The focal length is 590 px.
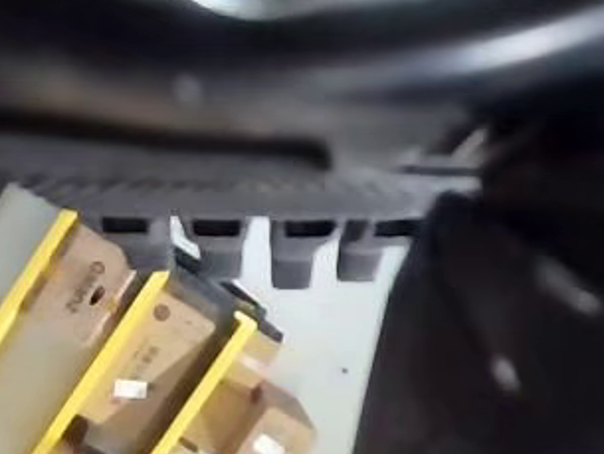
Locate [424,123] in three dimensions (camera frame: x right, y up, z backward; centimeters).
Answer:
(1.1, 0.9, -5.7)

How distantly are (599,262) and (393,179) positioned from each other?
0.072 feet

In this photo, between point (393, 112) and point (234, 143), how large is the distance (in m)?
0.014

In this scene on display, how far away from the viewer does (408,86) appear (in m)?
0.053

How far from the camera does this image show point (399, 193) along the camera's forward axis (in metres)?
0.070

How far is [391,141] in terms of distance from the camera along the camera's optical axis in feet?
0.192

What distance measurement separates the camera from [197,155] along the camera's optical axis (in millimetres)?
58

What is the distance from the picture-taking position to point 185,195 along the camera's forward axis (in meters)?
0.072

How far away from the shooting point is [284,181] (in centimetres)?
6.5

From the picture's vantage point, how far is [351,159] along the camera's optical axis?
6.0cm

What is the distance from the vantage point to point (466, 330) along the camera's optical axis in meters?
0.052

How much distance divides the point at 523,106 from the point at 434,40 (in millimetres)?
11

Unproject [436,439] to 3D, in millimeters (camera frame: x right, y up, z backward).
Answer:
(12, -19, -53)

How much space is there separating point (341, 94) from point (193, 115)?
13 millimetres

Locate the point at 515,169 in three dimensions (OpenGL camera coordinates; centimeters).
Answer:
(1.9, 0.5, -5.7)

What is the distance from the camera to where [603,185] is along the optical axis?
0.055 m
